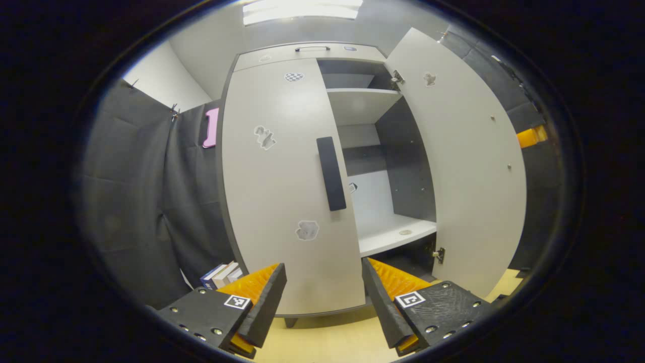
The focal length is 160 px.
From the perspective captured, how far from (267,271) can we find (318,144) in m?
0.233

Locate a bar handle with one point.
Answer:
(313, 48)

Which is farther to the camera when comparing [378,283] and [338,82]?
[338,82]

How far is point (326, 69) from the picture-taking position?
1.413ft

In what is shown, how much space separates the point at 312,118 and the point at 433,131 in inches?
12.15

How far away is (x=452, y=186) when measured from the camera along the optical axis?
297 mm

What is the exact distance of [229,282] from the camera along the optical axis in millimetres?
355

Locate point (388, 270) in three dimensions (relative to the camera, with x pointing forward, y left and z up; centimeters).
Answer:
(11.0, -5.7, -8.4)

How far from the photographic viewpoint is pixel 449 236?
1.009 ft

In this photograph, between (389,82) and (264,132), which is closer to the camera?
(264,132)

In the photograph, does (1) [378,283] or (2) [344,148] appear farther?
(2) [344,148]

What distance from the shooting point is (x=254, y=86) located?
12.66 inches

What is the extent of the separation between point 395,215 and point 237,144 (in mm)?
625

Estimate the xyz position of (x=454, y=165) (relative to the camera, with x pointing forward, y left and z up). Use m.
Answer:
(0.281, -0.314, 0.049)

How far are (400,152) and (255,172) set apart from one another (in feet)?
1.544

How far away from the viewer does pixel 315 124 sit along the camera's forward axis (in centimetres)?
31.7

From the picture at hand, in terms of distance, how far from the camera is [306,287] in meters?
0.292

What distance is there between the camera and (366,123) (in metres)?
0.639

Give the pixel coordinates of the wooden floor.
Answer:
[327,338]
